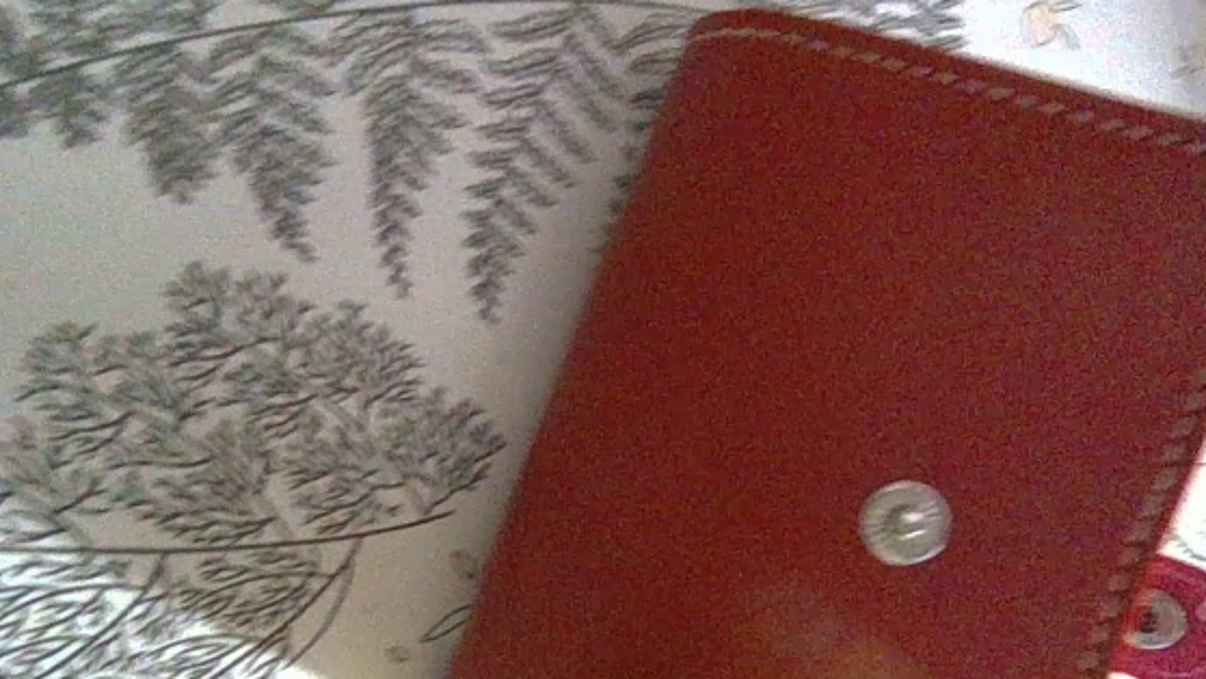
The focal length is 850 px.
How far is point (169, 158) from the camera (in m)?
0.10
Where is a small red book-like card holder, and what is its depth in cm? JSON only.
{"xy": [919, 316], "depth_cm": 9.4}
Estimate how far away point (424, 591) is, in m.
0.12
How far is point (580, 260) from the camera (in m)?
0.12
